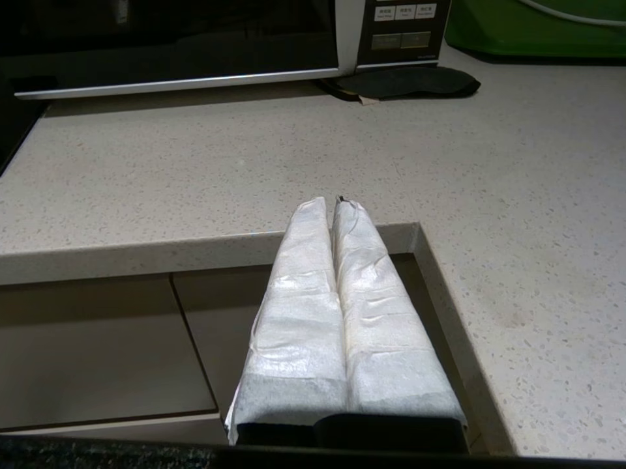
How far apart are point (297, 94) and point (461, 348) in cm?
33.7

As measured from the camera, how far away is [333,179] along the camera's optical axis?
374 millimetres

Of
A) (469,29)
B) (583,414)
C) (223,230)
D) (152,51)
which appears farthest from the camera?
(469,29)

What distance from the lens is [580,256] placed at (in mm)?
324

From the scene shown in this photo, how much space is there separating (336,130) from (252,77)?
10.9cm

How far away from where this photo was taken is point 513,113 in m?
0.464

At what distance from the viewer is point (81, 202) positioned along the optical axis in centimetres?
34.4

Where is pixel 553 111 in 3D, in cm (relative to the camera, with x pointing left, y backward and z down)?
(-26.2, -46.9, -13.5)

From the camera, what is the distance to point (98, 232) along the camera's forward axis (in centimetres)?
31.9

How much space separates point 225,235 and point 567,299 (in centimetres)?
24.7

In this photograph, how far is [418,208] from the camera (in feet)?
1.146

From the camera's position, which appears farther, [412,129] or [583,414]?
[412,129]

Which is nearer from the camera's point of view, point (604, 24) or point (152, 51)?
point (152, 51)

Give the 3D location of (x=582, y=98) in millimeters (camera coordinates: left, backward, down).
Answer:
(-310, -496, -158)

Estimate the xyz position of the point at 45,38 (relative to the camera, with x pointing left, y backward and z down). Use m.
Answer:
(0.265, -0.391, -0.194)

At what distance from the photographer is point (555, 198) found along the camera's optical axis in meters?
0.368

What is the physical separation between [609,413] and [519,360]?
51 millimetres

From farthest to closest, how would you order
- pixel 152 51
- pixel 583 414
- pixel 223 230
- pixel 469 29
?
pixel 469 29 → pixel 152 51 → pixel 223 230 → pixel 583 414

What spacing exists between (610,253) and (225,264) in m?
0.297

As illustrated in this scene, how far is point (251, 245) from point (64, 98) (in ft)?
0.942

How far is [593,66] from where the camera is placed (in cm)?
56.1

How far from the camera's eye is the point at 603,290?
11.97 inches

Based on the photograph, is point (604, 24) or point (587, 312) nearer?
point (587, 312)
